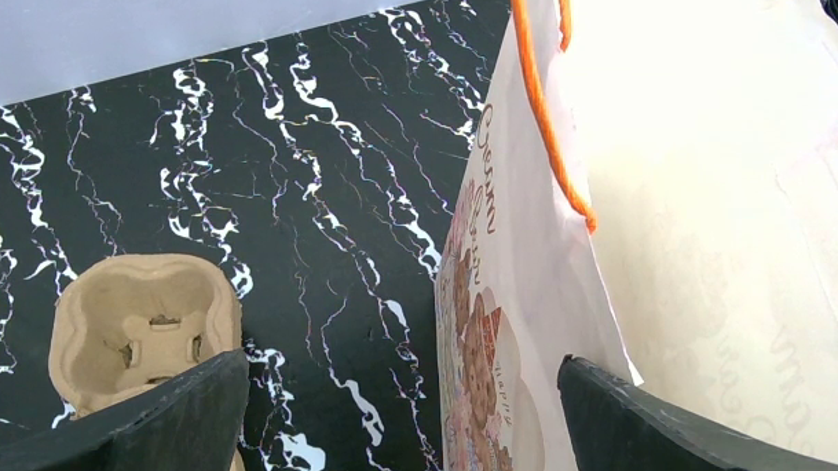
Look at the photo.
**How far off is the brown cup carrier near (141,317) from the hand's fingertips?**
29.1 cm.

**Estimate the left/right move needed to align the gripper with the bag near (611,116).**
Right 9.8 cm.

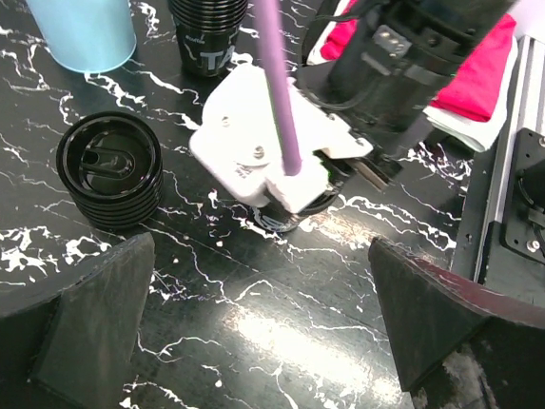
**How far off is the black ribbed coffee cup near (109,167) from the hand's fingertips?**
24.7 cm.

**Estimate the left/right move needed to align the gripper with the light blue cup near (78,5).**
Left 19.2 cm.

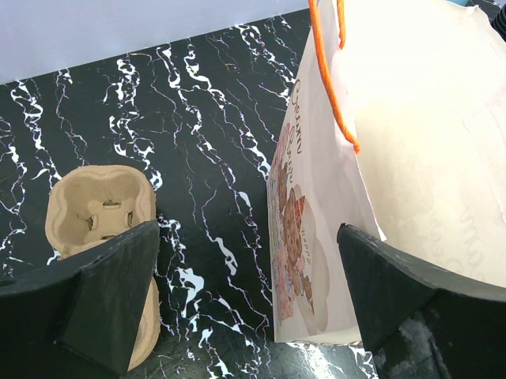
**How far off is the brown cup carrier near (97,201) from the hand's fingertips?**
29.1 cm.

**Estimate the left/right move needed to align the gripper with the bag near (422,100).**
Right 14.5 cm.

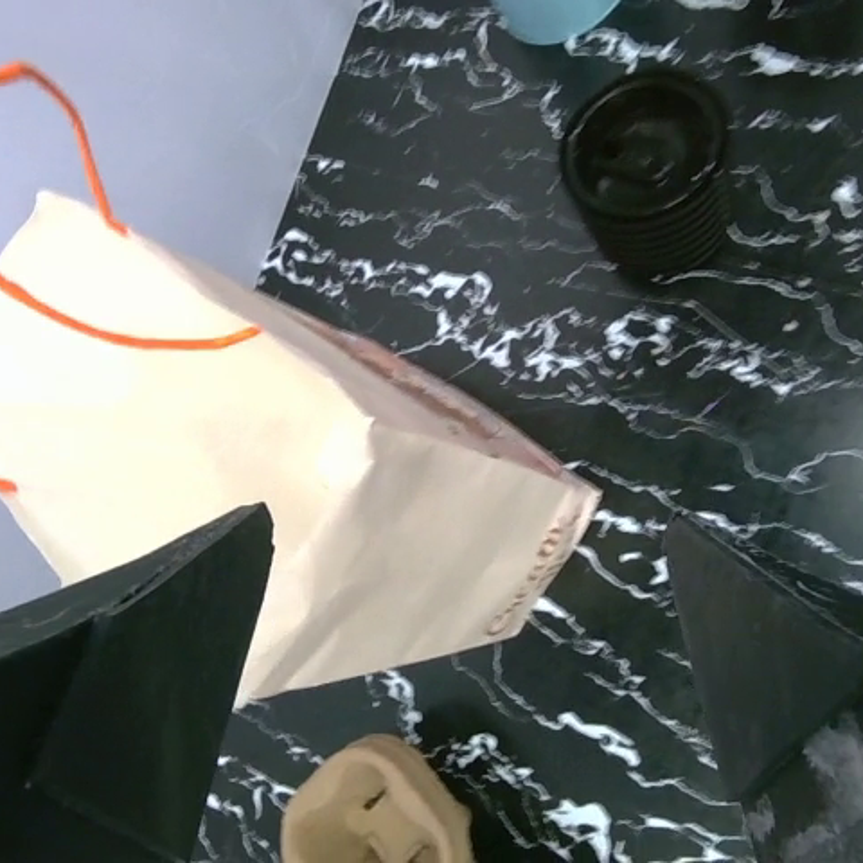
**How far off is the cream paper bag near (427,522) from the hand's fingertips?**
11.9 cm.

